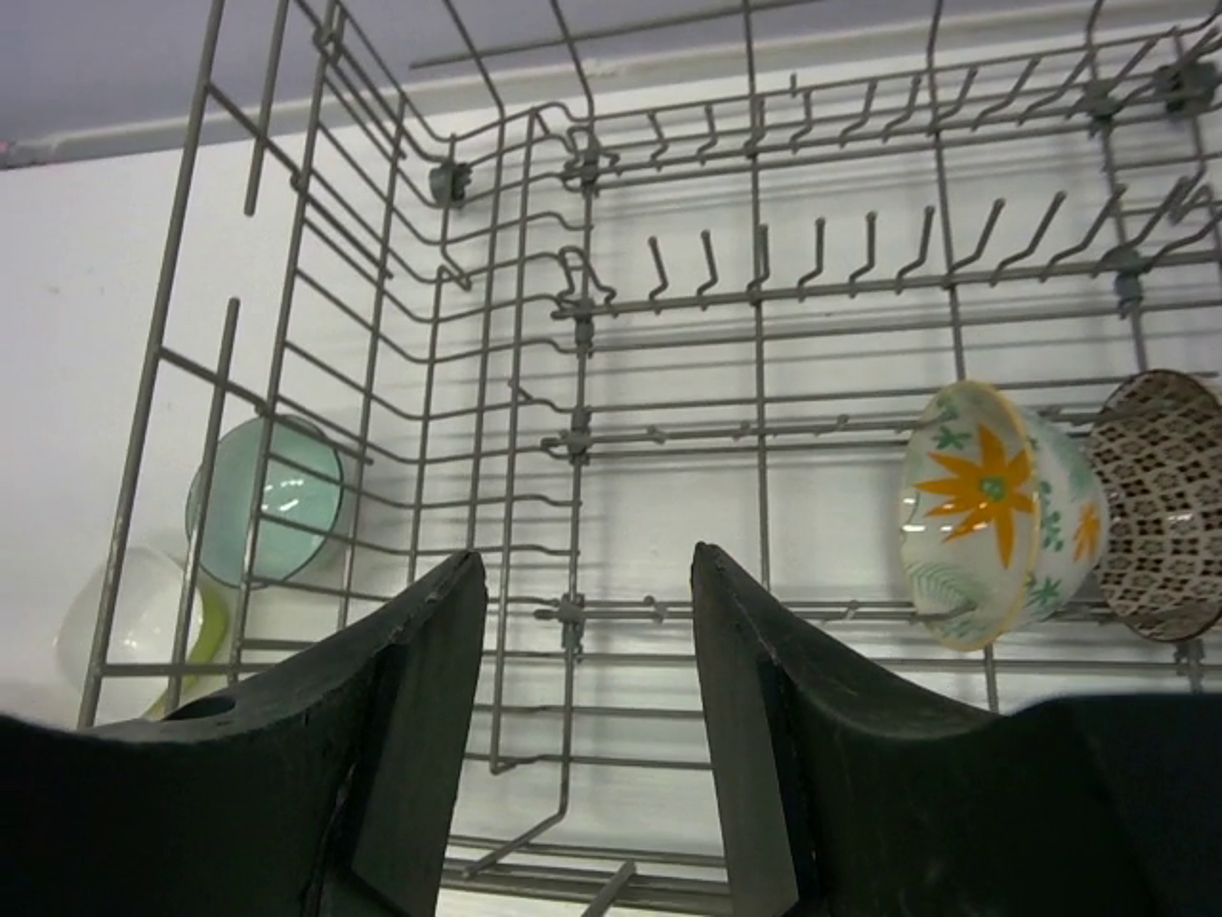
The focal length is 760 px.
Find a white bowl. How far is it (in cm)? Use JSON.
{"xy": [149, 587], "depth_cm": 51.7}
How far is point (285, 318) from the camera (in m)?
0.369
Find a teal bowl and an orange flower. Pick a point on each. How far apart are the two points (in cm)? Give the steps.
Teal bowl: at (308, 495), depth ≈ 50.3 cm
Orange flower: at (986, 491), depth ≈ 38.0 cm
Gap across the image ≈ 39.3 cm
Depth gap = 50.3 - 38.0 = 12.3 cm
Straight-line distance = sqrt(gap across the image^2 + depth gap^2) = sqrt(39.3^2 + 12.3^2) = 41.2 cm
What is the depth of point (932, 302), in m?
0.435
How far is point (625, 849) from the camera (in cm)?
41.4
